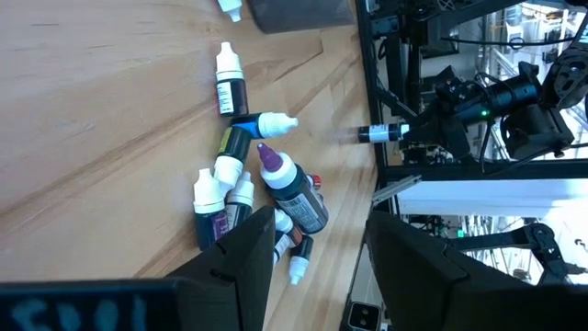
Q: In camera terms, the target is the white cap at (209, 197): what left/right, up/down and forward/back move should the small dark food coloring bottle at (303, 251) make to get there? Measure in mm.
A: Left: 48 mm, up: 52 mm, back: 90 mm.
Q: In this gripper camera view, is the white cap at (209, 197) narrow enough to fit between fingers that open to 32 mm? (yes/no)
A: Yes.
